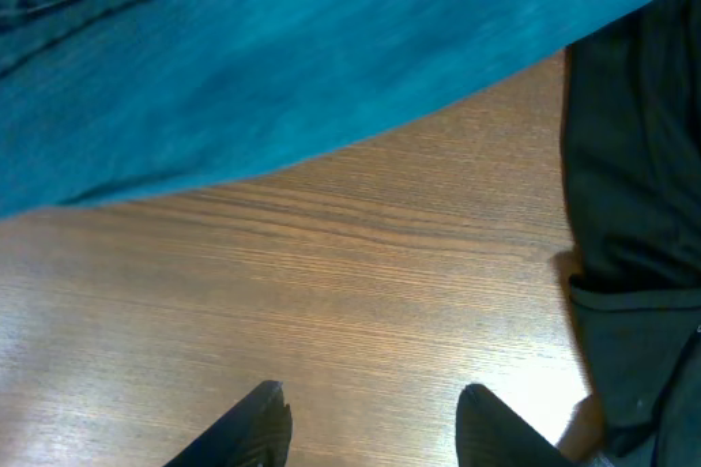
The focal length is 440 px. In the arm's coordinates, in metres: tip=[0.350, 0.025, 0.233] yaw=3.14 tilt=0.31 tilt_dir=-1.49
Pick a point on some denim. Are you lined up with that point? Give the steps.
Denim: pixel (132, 100)
Going straight down, the gripper lands at: (381, 253)
Offset right in the picture ~ -0.167 m
Offset up in the picture ~ 0.107 m
Picture right, in the arm's axes = (cos(yaw), sin(yaw)) = (cos(3.14), sin(3.14)) = (-1.000, 0.002)
Picture up, in the arm's axes = (-sin(yaw), cos(yaw)) = (-0.002, -1.000)
Move = offset right * picture right + offset up * picture up = -0.167 * (-1.000, 0.002) + 0.107 * (-0.002, -1.000) = (0.167, -0.107) m
Goal = tip + move = (0.350, 0.025) + (0.167, -0.107) = (0.517, -0.082) m
Length of the move = sqrt(0.167**2 + (-0.107)**2) = 0.198 m
Lined up (within 0.02 m)? 0.198 >= 0.02, so no
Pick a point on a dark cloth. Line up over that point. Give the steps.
Dark cloth: pixel (689, 136)
Going straight down, the gripper lands at: (381, 253)
Offset right in the picture ~ 0.205 m
Offset up in the picture ~ 0.084 m
Picture right, in the arm's axes = (cos(yaw), sin(yaw)) = (cos(3.14), sin(3.14)) = (-1.000, 0.002)
Picture up, in the arm's axes = (-sin(yaw), cos(yaw)) = (-0.002, -1.000)
Move = offset right * picture right + offset up * picture up = 0.205 * (-1.000, 0.002) + 0.084 * (-0.002, -1.000) = (-0.205, -0.084) m
Goal = tip + move = (0.350, 0.025) + (-0.205, -0.084) = (0.145, -0.059) m
Length of the move = sqrt((-0.205)**2 + (-0.084)**2) = 0.222 m
Lined up to begin with (within 0.02 m)? 0.222 >= 0.02, so no
